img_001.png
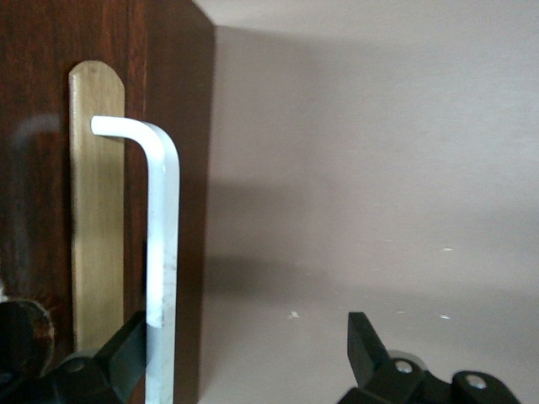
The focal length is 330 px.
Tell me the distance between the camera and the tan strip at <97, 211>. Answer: approx. 14.7 centimeters
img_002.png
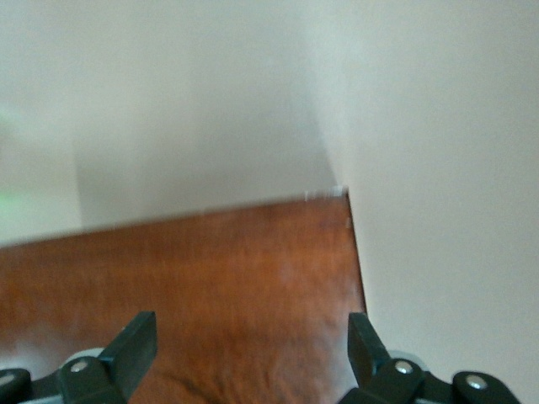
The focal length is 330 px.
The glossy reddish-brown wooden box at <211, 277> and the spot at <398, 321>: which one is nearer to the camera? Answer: the glossy reddish-brown wooden box at <211, 277>
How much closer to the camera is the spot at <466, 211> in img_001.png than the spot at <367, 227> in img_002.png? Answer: 19.5 centimeters
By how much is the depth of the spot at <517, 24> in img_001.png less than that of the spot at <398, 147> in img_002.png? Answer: 21.3 centimeters
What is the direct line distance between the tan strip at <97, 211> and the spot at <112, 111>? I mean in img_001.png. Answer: approx. 4.6 centimeters
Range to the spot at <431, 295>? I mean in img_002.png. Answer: approx. 42.0 centimeters
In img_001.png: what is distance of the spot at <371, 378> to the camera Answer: approx. 10.0 centimeters
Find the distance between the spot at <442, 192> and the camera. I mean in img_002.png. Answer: approx. 42.2 centimeters
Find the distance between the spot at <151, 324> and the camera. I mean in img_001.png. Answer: approx. 13.9 centimeters
